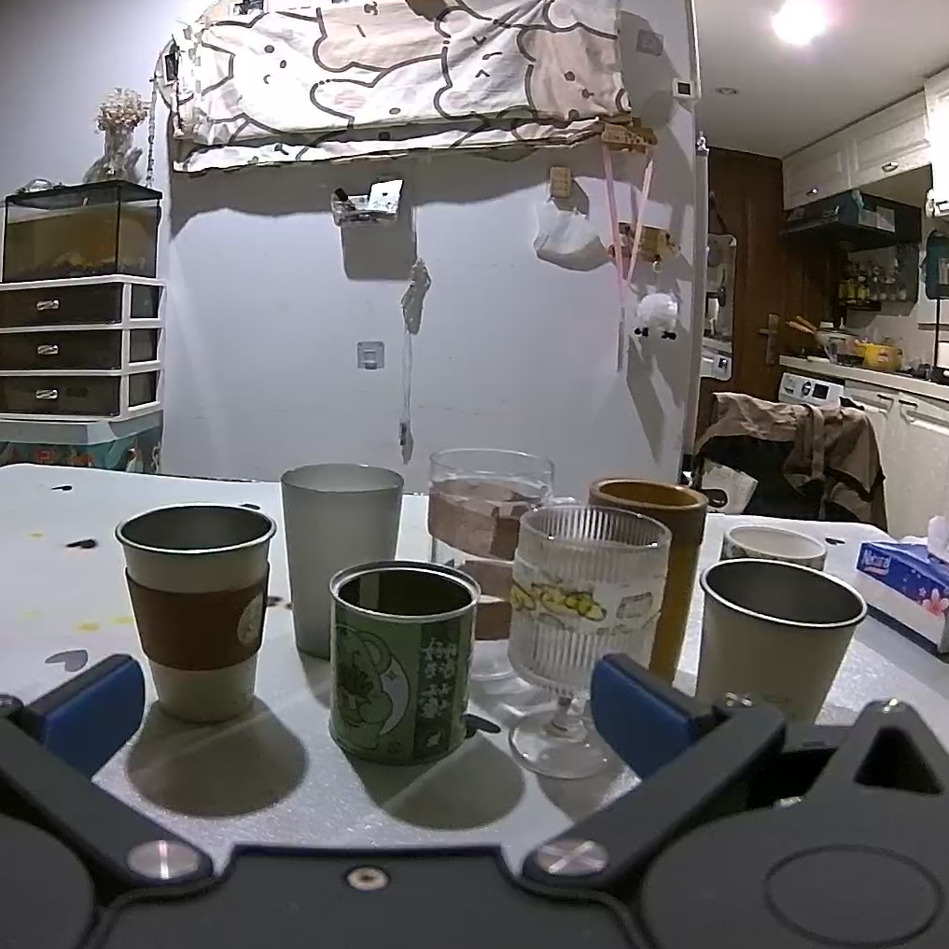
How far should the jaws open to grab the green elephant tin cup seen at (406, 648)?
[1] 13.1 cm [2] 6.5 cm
[2]
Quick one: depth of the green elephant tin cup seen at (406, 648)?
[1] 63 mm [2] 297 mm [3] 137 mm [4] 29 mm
[2]
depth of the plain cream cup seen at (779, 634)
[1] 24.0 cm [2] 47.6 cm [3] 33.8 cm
[1]
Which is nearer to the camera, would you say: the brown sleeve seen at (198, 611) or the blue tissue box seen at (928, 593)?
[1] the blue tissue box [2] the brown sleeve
[2]
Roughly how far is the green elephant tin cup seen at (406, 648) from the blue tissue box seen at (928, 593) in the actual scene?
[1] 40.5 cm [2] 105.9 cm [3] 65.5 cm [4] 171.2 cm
[1]
